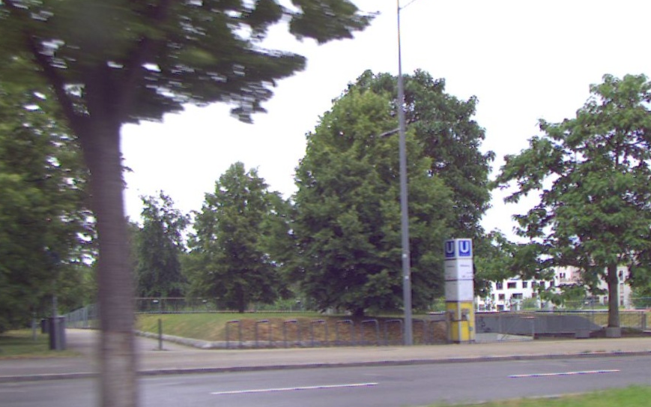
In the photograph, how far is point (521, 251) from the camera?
105ft

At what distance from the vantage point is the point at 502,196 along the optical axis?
33330 millimetres

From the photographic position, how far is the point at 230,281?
135ft

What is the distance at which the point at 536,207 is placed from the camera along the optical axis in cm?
3309

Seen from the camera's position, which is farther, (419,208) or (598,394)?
(419,208)

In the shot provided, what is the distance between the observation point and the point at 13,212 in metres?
16.8

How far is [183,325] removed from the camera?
28603 mm

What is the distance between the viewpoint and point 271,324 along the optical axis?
2496 centimetres

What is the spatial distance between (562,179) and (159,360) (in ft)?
75.2

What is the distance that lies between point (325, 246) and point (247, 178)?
60.1 feet

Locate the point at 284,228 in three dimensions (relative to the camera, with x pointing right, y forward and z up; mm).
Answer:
(-1619, 28761, -978)

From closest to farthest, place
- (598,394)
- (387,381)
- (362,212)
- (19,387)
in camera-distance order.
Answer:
(598,394), (19,387), (387,381), (362,212)

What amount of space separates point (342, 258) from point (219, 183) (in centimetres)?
1981

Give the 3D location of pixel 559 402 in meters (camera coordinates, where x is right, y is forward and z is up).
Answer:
(2.66, 8.24, -2.17)

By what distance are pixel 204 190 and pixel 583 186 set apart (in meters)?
21.9

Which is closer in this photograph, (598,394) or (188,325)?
(598,394)

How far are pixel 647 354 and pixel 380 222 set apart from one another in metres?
10.2

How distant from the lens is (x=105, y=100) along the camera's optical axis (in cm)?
535

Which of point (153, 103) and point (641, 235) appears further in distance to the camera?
point (641, 235)

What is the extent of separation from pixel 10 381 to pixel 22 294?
463 centimetres

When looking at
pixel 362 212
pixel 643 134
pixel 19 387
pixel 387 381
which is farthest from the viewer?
pixel 643 134

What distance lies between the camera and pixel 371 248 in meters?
26.6

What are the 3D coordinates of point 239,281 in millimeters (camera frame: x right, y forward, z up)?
(-4781, 40608, -4166)
